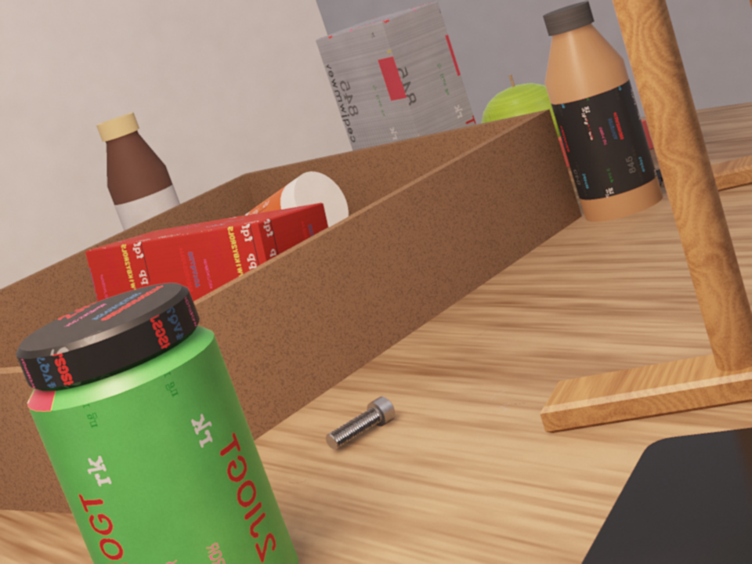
### If I'm looking through this camera, how far away is the jar located at x=151, y=435?
441 mm

### If I'm looking through this camera, how far away is the bolt located at x=363, y=422?
611 mm

### If I'm looking through this camera, how far away is the bottle located at x=598, y=118?
834 mm

### If I'm looking through this camera, how far away is the spot at x=417, y=317?
758 mm

